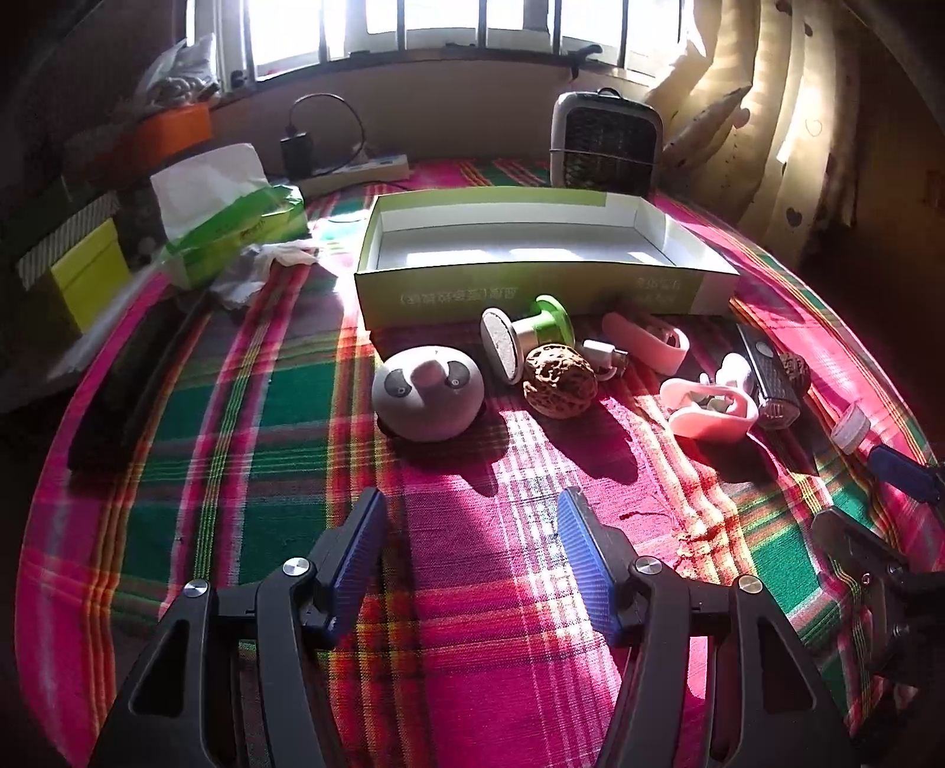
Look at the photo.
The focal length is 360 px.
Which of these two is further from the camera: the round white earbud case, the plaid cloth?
The round white earbud case

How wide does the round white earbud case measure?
0.045 m

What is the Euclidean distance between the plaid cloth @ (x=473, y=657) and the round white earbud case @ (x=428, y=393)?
0.094 m

